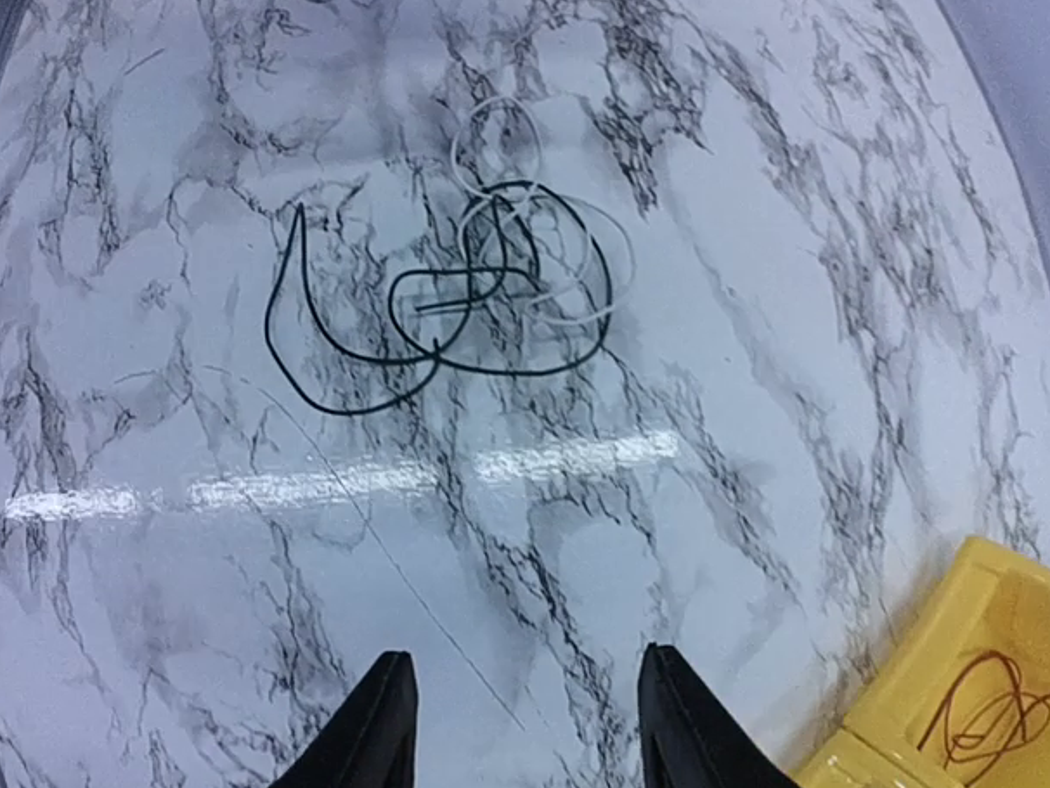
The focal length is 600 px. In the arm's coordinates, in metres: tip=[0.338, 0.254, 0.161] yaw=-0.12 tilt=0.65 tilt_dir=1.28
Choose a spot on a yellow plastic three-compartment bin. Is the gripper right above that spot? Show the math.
Yellow plastic three-compartment bin: pixel (998, 601)
Spot straight below the gripper: (482, 567)
Gap right in the picture ≈ 0.278 m
Gap up in the picture ≈ -0.047 m
Picture right, in the arm's axes = (cos(yaw), sin(yaw)) = (cos(-0.12), sin(-0.12)) = (0.993, -0.120)
Picture up, in the arm's axes = (-sin(yaw), cos(yaw)) = (0.120, 0.993)
Move = gap right × picture right + gap up × picture up = 0.278 × (0.993, -0.120) + (-0.047) × (0.120, 0.993) = (0.270, -0.080) m
Target = tip + move = (0.338, 0.254) + (0.270, -0.080) = (0.608, 0.174) m
Length of the move = √(0.270² + (-0.080)²) = 0.282 m
Lined up (within 0.02 m)? 0.282 ≥ 0.02, so no
